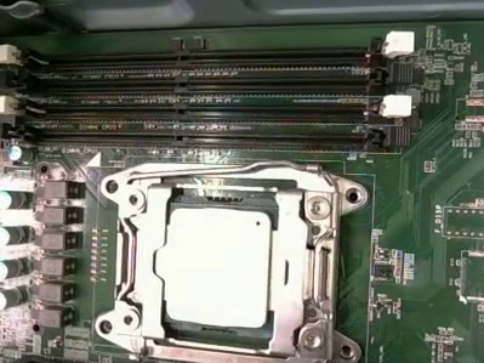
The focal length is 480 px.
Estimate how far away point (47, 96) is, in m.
0.197
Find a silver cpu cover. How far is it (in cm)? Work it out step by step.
Location: (227, 248)
Edge pixels: (118, 259), (335, 269)
Size in pixels = √((335 - 118)² + (269 - 259)²) = 217 px
Real size ≈ 8.2 cm
Depth = focal length · real size / size in pixels = 480 · 8.2 / 217 = 18.1 cm
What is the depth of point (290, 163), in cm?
17.4
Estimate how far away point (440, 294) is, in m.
0.166
